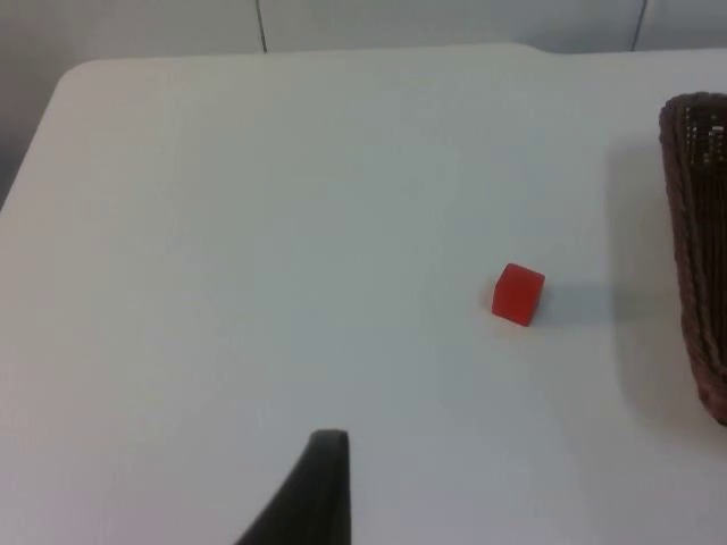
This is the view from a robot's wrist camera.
How far does the camera sit from pixel <460, 396>?
A. 466 mm
B. 928 mm
A. 466 mm
How far does the camera sit from pixel <302, 384>?
A. 477 mm
B. 744 mm
A. 477 mm
How far does the camera sit from pixel <526, 446>?
A. 1265 mm
B. 442 mm
C. 2142 mm
D. 748 mm
B. 442 mm
